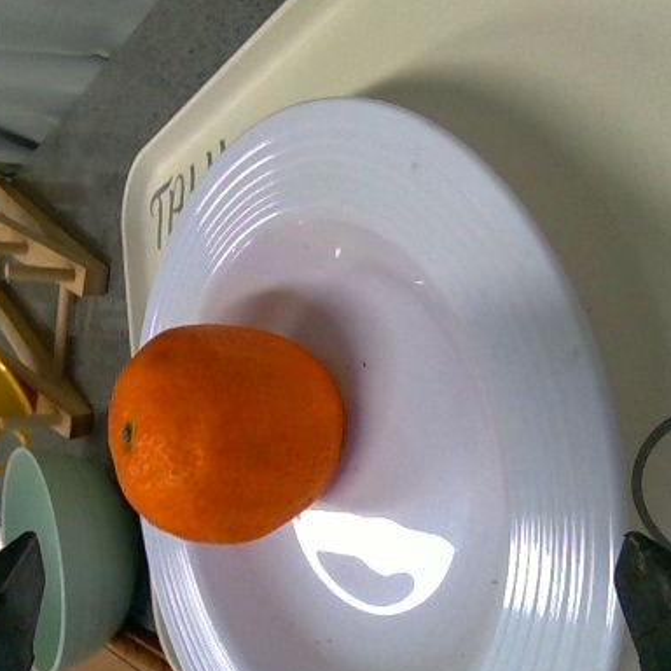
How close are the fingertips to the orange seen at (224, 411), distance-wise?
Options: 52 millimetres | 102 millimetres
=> 102 millimetres
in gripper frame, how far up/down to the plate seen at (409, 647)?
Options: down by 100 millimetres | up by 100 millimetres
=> down by 100 millimetres
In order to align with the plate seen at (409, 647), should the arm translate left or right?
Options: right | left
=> right
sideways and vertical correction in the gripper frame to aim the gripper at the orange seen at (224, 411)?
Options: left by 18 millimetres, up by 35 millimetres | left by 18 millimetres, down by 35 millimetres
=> left by 18 millimetres, down by 35 millimetres
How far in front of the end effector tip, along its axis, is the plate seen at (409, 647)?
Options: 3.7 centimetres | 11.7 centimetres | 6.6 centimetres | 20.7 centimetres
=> 6.6 centimetres
